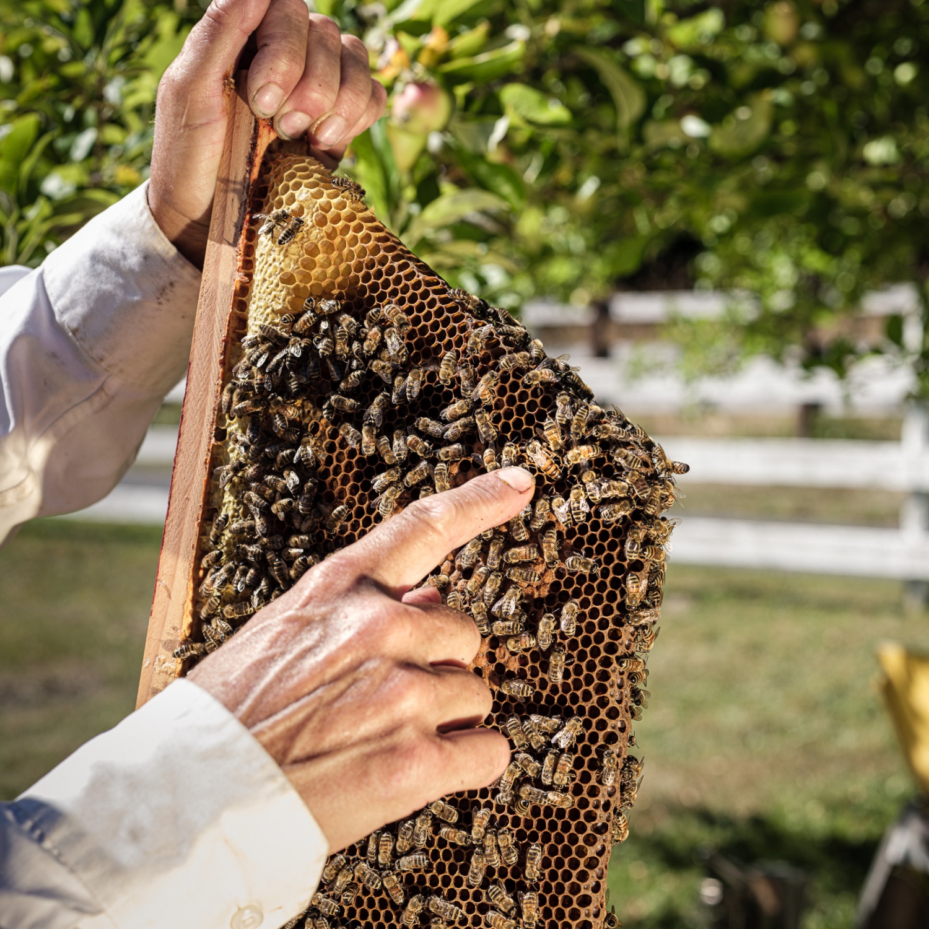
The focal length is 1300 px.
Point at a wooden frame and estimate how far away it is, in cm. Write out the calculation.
Pixel: (202, 387)
Opposite edges: (155, 693), (243, 71)
Size in the image = sqrt((243 - 155)^2 + (693 - 71)^2) = 628 px
True size ≈ 34.0 cm
Distance from the camera = focal length * true size / size in the image = 1300 * 34.0 / 628 = 70.4 cm
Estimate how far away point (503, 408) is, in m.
0.673
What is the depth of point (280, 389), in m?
0.710
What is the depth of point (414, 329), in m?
0.693
